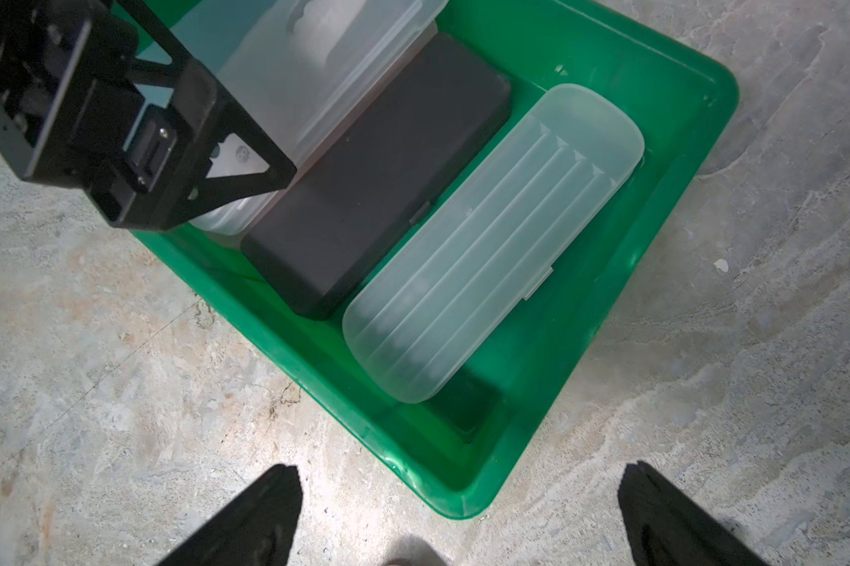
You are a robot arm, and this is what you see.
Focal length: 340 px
**Question:** How wide is the black case, for grasping purposes (inches)? A rough figure will do. Format: JSON
**Answer:** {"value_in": 3}

**Question:** Estimate the distance from the camera to the black case. Answer in inches. A rough figure will do. Format: JSON
**Answer:** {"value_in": 9}

**Question:** Looking at this photo, what's the depth of the green storage box (inches)? A rough figure will do. Format: JSON
**Answer:** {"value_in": 7}

**Question:** How far do you reckon the black case seen at (380,190) is from the green storage box seen at (684,96) (inches)? A rough figure will do. Format: JSON
**Answer:** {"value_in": 7}

